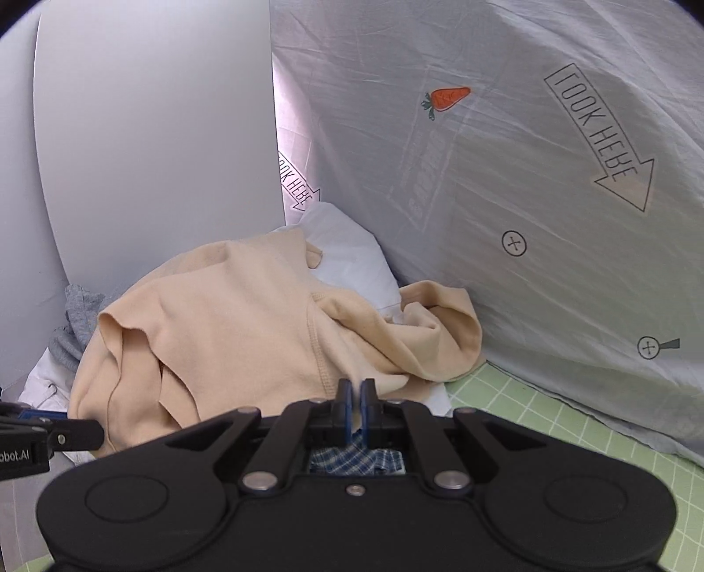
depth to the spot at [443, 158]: 342 mm
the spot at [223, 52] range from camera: 351 mm
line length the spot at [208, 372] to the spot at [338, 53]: 465 mm
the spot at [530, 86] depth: 226 mm
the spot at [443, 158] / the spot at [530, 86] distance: 138 mm
